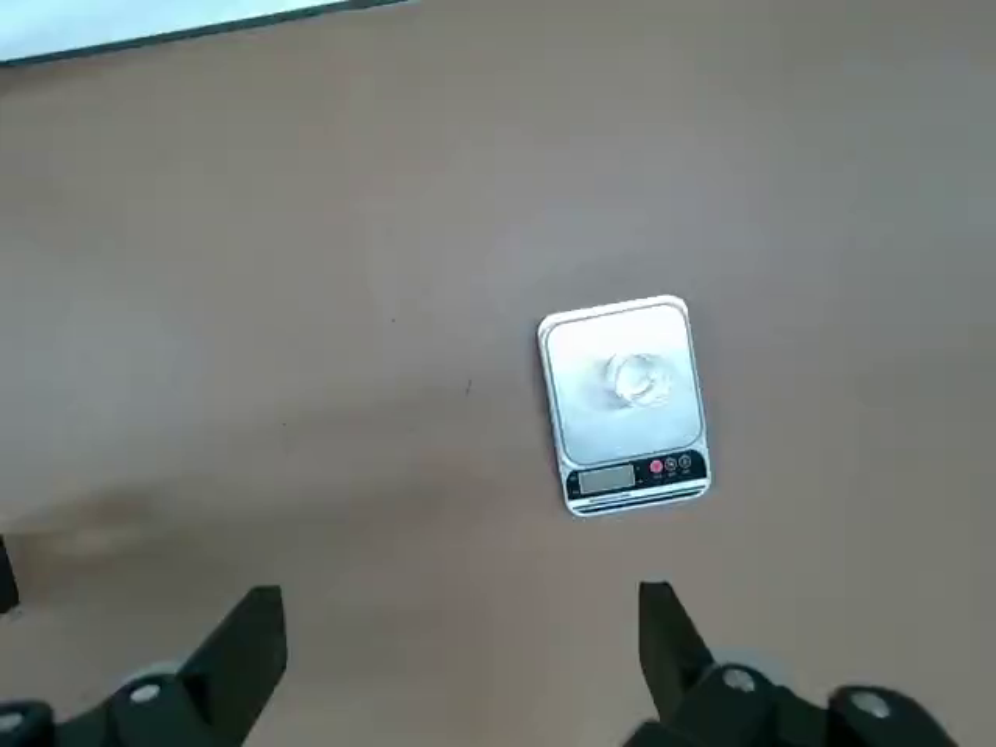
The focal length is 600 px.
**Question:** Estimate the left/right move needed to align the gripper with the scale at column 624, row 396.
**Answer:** Right: 0.125 m

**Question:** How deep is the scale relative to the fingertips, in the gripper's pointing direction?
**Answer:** 0.417 m

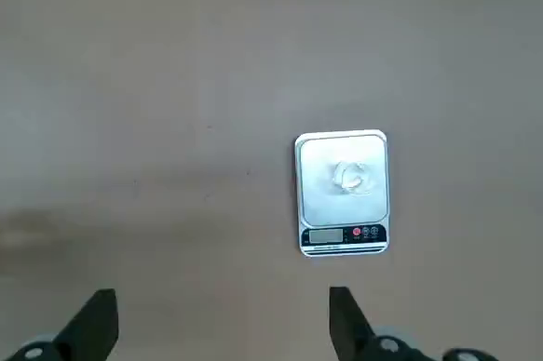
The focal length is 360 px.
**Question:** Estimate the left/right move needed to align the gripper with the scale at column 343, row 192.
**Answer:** Right: 0.160 m

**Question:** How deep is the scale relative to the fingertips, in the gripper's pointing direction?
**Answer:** 0.412 m

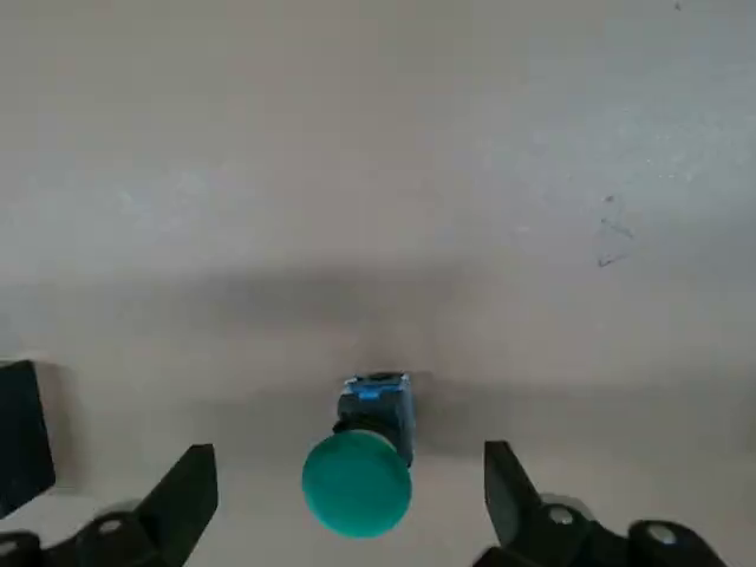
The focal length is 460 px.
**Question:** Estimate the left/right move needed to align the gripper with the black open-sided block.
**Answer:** Left: 0.185 m

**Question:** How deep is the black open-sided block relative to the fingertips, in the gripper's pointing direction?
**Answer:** 0.088 m

